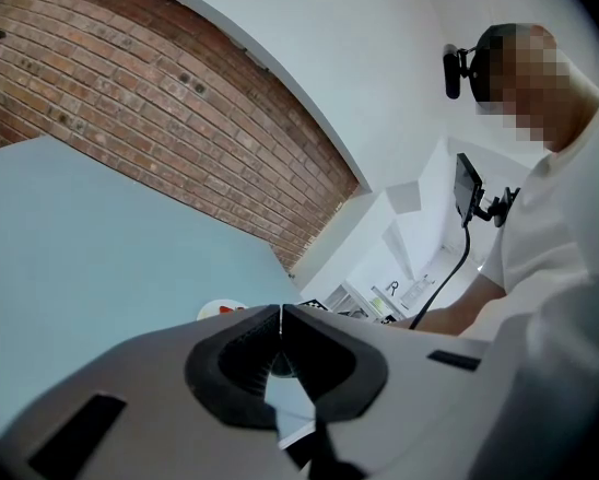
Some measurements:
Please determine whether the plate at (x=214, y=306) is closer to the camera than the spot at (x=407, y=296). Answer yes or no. Yes.
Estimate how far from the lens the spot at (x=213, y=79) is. 0.392 meters.
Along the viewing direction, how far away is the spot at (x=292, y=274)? 1.207 meters.
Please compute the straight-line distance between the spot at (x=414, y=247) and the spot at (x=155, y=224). 2.959 meters.
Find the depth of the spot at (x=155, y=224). 0.389 meters.
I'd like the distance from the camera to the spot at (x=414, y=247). 2.335 meters.
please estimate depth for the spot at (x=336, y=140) 0.711 meters.
